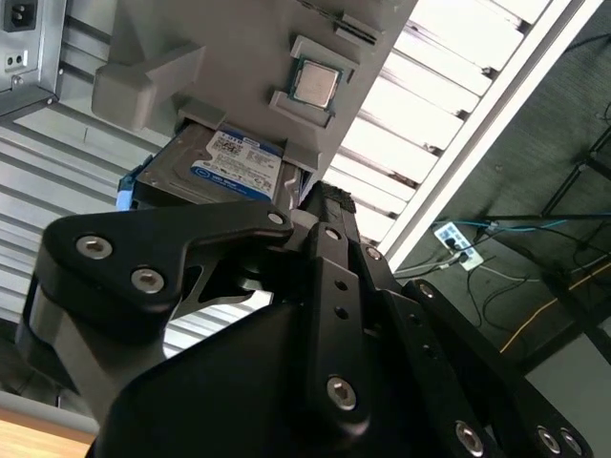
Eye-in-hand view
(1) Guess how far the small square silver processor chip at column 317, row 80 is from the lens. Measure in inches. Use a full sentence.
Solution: The distance between the lens and the small square silver processor chip at column 317, row 80 is 12.5 inches.
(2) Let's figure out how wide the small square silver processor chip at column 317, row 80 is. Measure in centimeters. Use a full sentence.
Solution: A gripper closing on the small square silver processor chip at column 317, row 80 needs an opening of about 3.3 centimeters.
